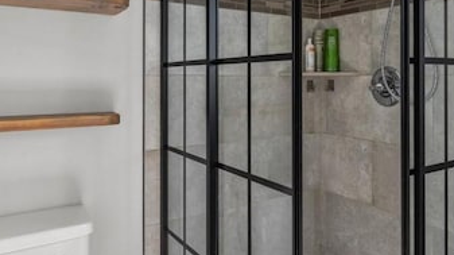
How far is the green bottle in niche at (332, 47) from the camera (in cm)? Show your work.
Edges: (331, 27), (332, 72)
True span ≈ 21.1 cm
Span in the image = sqrt((332 - 331)^2 + (72 - 27)^2) = 45 px
Focal length ≈ 430 px
Distance = focal length * true span / span in the image = 430 * 21.1 / 45 = 201.6 cm
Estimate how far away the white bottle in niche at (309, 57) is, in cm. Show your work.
Edges: (309, 37), (310, 72)
True span ≈ 16.5 cm
Span in the image = sqrt((310 - 309)^2 + (72 - 37)^2) = 35 px
Distance = focal length * true span / span in the image = 430 * 16.5 / 35 = 202.7 cm
